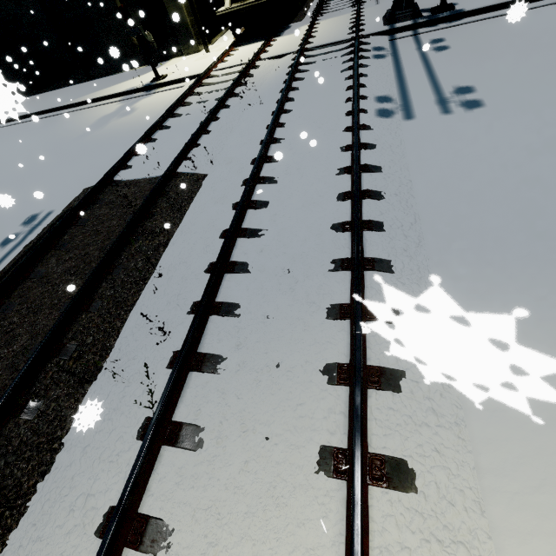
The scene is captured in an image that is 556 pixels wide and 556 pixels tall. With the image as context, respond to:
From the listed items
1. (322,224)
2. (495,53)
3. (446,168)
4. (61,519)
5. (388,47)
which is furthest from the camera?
(388,47)

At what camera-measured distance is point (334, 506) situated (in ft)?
7.70

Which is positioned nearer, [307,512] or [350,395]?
[307,512]

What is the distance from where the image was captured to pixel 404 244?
4039 millimetres

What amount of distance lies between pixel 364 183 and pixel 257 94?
6874 millimetres

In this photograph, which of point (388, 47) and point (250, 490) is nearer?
point (250, 490)

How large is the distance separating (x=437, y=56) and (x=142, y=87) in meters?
12.7

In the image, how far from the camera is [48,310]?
4910 millimetres

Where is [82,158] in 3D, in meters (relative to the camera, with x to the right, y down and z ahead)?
(-6.89, -4.22, 9.82)

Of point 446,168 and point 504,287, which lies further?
point 446,168

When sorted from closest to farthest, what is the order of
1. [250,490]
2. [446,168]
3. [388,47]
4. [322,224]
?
1. [250,490]
2. [322,224]
3. [446,168]
4. [388,47]

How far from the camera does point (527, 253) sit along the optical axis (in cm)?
364

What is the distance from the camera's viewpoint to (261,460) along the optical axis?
270 centimetres

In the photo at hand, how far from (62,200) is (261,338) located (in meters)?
8.04

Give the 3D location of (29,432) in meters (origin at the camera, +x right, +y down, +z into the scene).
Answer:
(-3.14, 1.94, 3.50)

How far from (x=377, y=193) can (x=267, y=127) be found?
13.7 feet

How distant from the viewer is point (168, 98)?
39.8ft

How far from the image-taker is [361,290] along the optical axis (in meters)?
3.57

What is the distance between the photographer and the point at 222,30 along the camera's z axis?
61.5ft

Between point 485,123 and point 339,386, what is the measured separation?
6.20 m

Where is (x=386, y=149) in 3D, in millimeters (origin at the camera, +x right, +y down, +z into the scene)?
(2213, -2622, 5688)

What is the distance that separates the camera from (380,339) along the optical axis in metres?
3.18

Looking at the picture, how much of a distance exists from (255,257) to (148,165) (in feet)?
18.4
